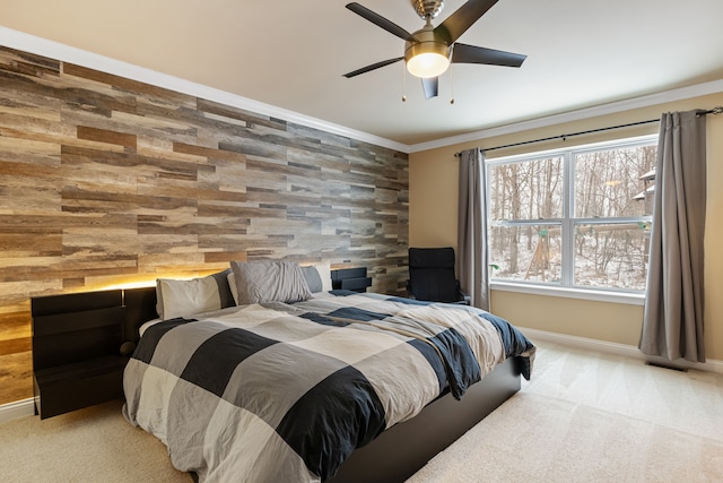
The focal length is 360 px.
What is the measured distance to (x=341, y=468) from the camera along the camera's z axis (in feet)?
4.89

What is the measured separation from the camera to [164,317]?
8.64ft

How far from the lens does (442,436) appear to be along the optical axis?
2.03 meters

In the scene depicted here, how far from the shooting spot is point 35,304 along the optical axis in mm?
2371

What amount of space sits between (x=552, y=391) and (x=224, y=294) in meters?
2.72

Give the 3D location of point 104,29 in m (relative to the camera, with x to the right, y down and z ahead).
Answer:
(-1.66, -1.37, 2.35)

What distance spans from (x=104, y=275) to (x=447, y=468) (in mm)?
2733

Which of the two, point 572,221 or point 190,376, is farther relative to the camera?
point 572,221

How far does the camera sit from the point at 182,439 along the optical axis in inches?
68.6

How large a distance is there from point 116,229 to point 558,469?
10.9ft

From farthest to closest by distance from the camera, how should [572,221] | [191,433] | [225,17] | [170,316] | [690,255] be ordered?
[572,221], [690,255], [170,316], [225,17], [191,433]

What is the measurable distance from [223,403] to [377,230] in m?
3.57

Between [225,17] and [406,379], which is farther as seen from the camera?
[225,17]

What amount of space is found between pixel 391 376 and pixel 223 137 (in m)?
2.76

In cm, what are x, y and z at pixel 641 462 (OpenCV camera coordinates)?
(149, 118, 194)

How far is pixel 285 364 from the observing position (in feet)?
5.32

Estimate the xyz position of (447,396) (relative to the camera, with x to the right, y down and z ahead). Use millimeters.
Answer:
(485, 869, 2035)

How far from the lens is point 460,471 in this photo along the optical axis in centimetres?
186

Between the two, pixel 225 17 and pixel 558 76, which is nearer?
pixel 225 17

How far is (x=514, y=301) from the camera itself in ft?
14.5

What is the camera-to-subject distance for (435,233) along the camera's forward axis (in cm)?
511

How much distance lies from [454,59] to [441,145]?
2.91 meters

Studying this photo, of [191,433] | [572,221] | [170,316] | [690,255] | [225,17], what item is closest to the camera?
[191,433]
